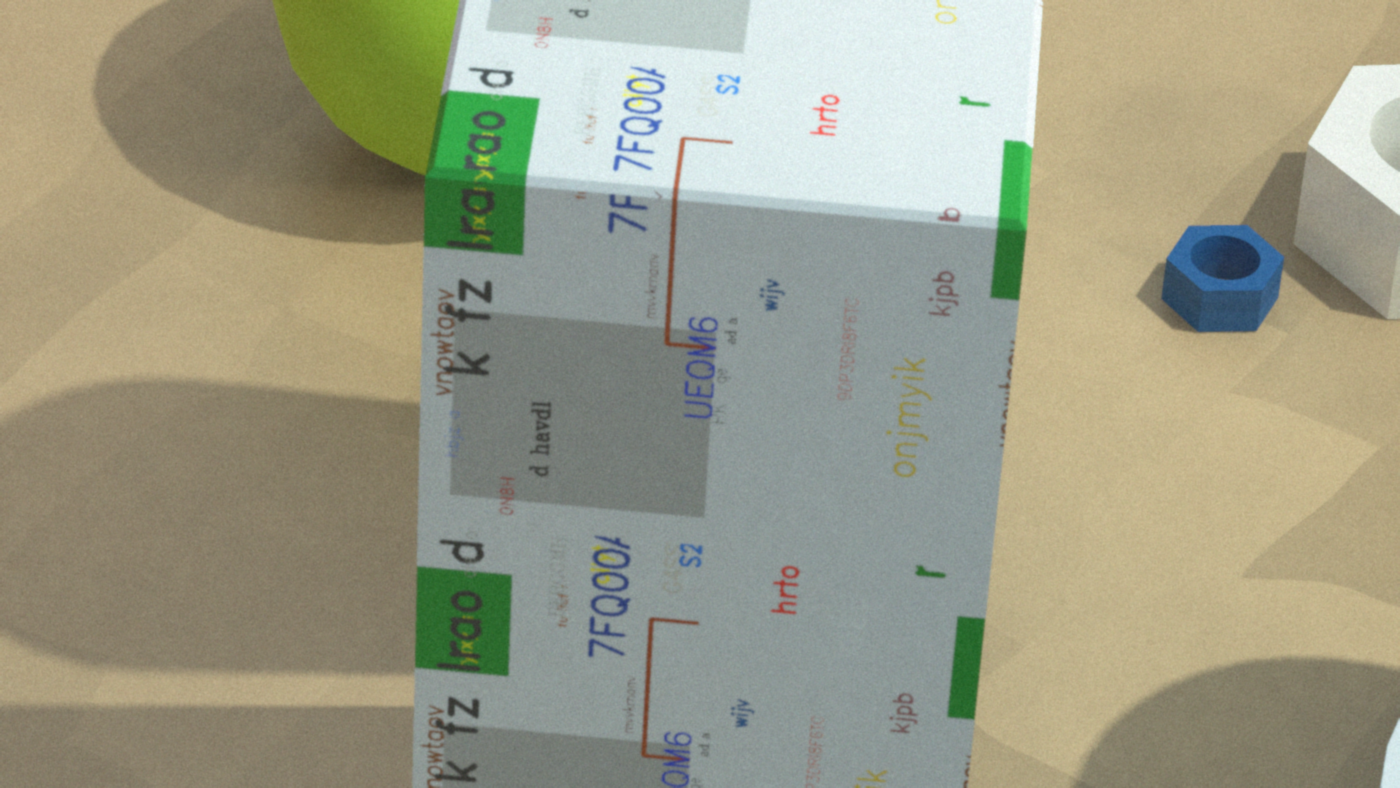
* **est. distance the nut near 1225,261 to pixel 408,681:** 15.8 cm
* **depth reading for pixel 38,437:** 87.1 cm
* **measured depth of pixel 773,23:** 59.4 cm
* **pixel 1226,120 vs pixel 661,783 depth delta:** 31.9 cm
* **the nut near 1225,261 depth value:** 91.0 cm
